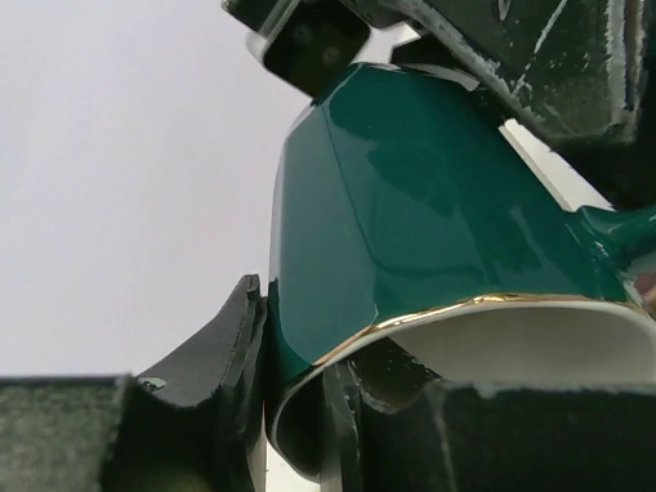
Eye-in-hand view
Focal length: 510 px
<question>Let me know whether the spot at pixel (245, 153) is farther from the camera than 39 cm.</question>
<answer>yes</answer>
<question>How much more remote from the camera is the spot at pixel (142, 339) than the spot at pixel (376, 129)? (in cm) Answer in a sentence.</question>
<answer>That's about 44 cm.</answer>
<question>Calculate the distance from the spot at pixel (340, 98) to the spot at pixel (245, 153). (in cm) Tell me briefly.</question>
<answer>Somewhere around 45 cm.</answer>
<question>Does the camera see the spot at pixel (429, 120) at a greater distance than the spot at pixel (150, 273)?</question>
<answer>no</answer>
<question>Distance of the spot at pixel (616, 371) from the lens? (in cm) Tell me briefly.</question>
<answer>Depth: 12 cm.</answer>
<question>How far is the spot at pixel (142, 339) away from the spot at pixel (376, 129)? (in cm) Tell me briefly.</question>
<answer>About 51 cm apart.</answer>
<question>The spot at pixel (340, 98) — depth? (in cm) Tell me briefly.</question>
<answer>14 cm or so.</answer>
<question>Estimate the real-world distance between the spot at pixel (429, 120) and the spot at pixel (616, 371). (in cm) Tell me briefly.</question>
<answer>Roughly 7 cm.</answer>
